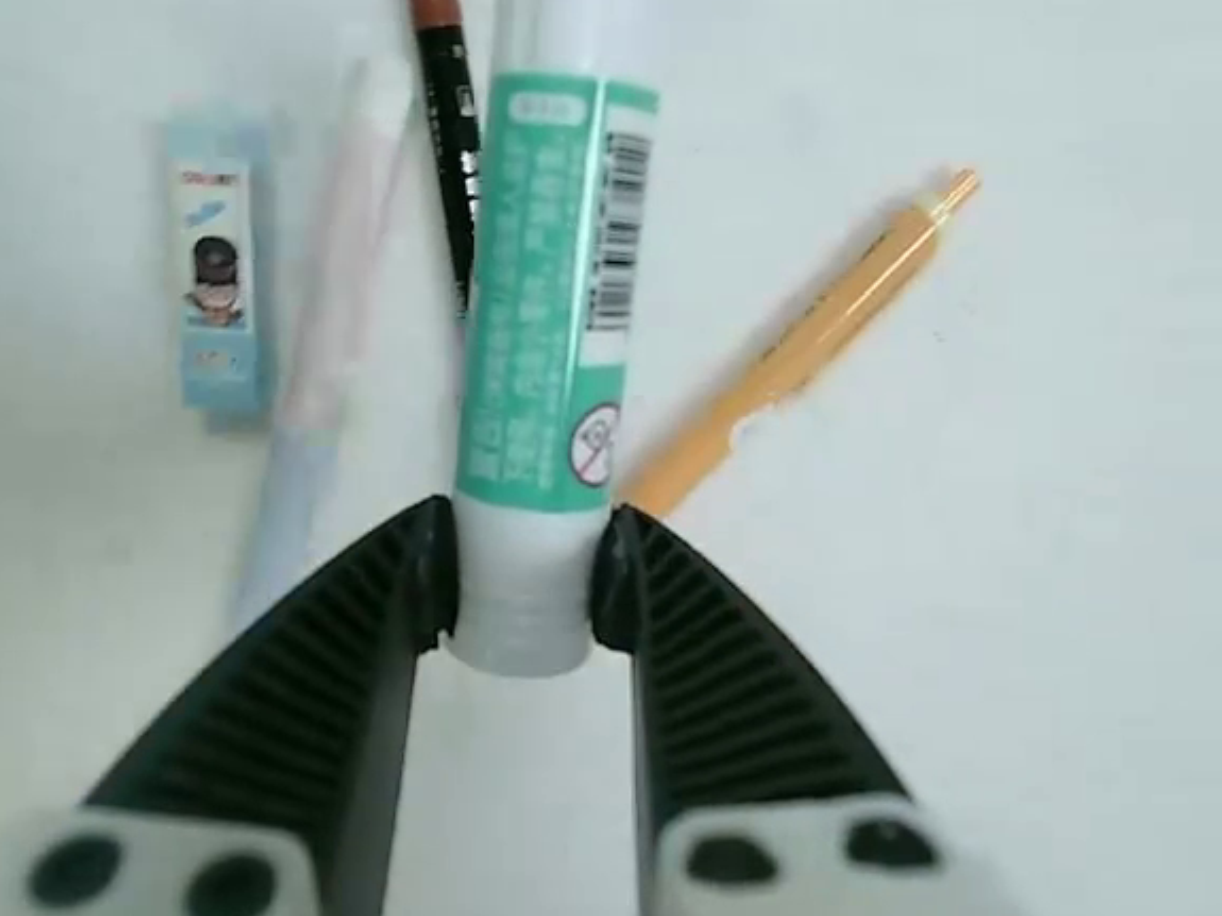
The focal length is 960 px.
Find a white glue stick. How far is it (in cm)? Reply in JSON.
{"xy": [572, 98], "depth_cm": 11.9}
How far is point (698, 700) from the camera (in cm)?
10.0
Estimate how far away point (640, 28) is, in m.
0.119
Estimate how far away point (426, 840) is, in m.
0.237
